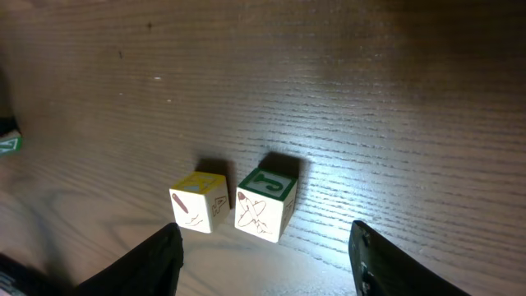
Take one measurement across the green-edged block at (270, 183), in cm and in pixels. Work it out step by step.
Physical span ≈ 2.8 cm
Edges: (248, 176), (290, 190)
Span in the image = √((290 - 248)² + (190 - 176)²) = 44 px
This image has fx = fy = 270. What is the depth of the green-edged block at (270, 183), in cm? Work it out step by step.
Distance = focal length · physical span / span in the image = 270 · 2.8 / 44 = 17.2 cm
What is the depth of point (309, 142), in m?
0.159
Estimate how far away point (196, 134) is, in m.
0.194
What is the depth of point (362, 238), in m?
0.082
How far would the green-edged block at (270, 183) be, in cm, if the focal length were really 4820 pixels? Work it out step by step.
Distance = focal length · physical span / span in the image = 4820 · 2.8 / 44 = 306.7 cm
